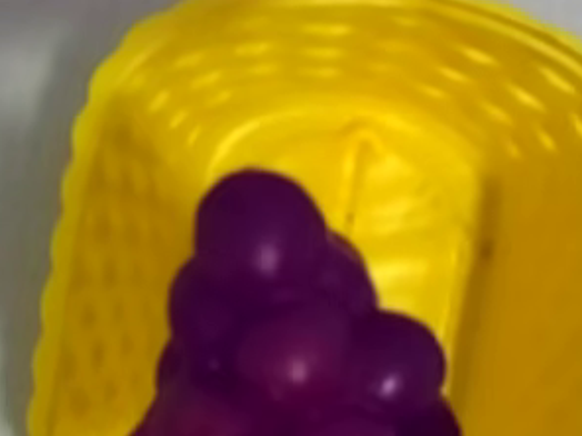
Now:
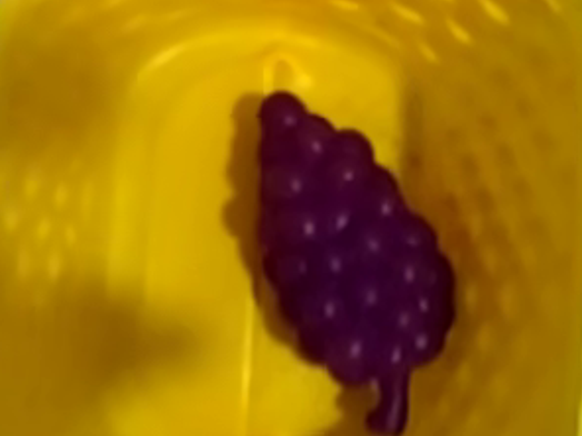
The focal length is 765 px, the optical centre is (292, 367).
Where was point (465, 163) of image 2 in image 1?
[536, 270]
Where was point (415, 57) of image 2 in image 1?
[500, 152]
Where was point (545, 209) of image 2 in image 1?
out of view
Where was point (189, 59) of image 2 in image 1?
[272, 129]
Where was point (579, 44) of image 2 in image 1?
out of view
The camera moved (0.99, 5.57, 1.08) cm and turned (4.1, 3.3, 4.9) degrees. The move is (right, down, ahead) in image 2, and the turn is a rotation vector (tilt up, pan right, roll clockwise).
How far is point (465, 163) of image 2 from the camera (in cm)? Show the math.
Match in image 1: (536, 270)
Lens distortion: too large to triangulate
Estimated depth ≈ 29.0 cm
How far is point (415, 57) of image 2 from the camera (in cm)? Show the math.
Match in image 1: (500, 152)
Lens distortion: too large to triangulate
Estimated depth ≈ 30.1 cm
